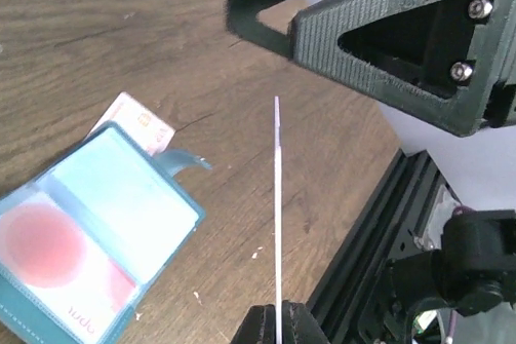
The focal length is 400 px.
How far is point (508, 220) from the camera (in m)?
0.374
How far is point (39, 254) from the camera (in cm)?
22.2
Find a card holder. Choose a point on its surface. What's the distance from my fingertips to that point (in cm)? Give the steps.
Where the fingertips would meet: pixel (278, 327), depth ≈ 9.5 cm
Card holder: pixel (61, 259), depth ≈ 23.1 cm
Forward = object depth - fingertip depth = 23.1 - 9.5 = 13.6 cm
Right of the fingertips ≈ -12.5 cm
Down from the fingertips ≈ 1.0 cm
Distance = sqrt(forward^2 + right^2 + down^2) = sqrt(13.6^2 + (-12.5)^2 + 1.0^2) = 18.5 cm
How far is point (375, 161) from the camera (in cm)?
57.4
